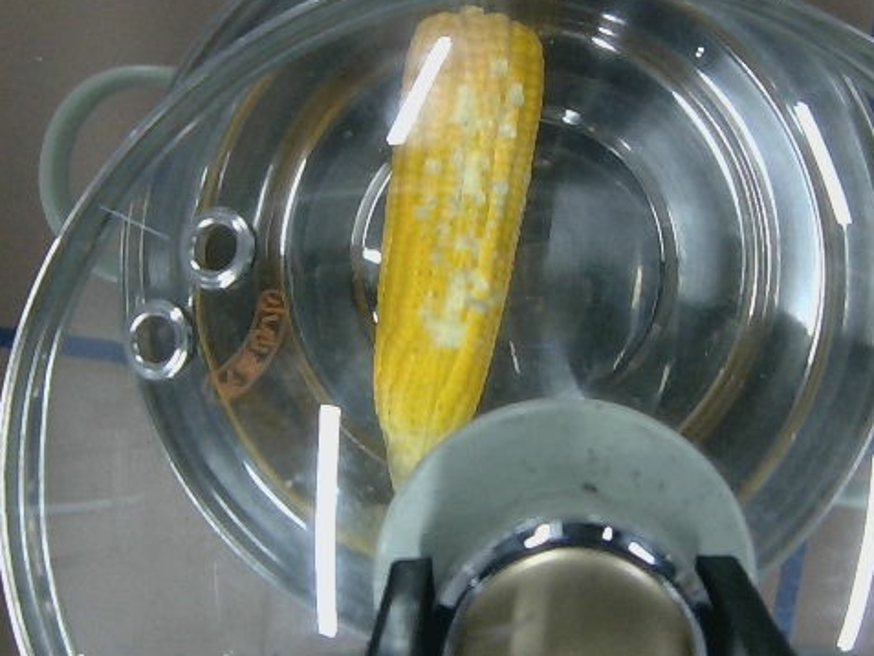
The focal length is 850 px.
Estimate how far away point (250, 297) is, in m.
0.290
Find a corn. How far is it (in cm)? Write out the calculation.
Pixel: (462, 136)
Endpoints: (383, 238), (512, 259)
Size in pixels = sqrt((512 - 383)^2 + (259 - 238)^2) = 131 px
Actual size ≈ 4.6 cm
Depth = focal length * actual size / size in pixels = 850 * 4.6 / 131 = 29.8 cm
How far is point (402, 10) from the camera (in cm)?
18.0
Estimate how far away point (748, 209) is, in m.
0.288
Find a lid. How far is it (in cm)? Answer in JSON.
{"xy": [772, 224], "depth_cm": 28.1}
